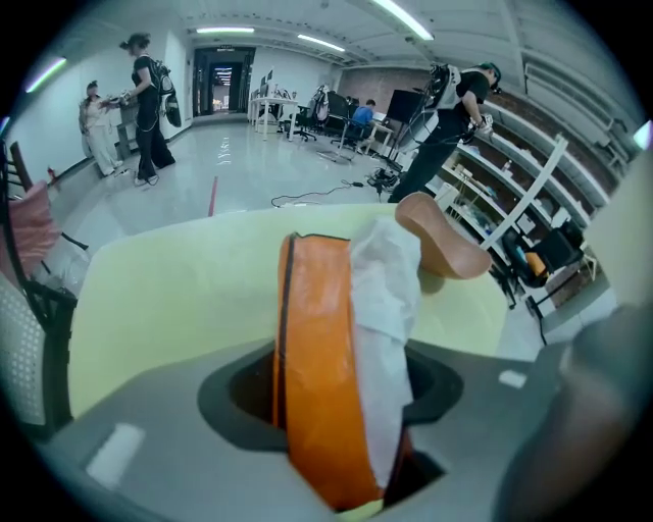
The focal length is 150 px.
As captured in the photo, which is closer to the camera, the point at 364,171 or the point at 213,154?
the point at 213,154

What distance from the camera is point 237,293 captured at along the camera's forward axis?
17.4 centimetres

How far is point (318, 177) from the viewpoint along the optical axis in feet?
4.896

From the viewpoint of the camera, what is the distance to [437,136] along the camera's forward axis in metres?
0.842

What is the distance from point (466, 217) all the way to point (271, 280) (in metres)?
2.762

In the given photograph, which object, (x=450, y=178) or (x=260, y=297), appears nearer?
(x=260, y=297)

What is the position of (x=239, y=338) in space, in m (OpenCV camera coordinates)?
(-0.101, 0.086, 0.144)

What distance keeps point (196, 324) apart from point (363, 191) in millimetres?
1716

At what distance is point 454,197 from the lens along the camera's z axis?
6.088 feet

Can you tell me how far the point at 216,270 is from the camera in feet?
0.598

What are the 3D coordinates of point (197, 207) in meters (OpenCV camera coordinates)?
(-0.918, -0.367, 0.823)

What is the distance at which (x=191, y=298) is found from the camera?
15.0cm

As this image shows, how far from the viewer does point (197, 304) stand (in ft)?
0.487

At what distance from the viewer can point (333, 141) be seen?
3.104m

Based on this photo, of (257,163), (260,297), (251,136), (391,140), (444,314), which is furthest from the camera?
(391,140)

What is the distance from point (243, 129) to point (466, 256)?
4.417 meters

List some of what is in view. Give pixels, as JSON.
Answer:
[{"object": "tissue pack", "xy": [318, 387]}]

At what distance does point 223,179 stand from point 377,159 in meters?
3.136
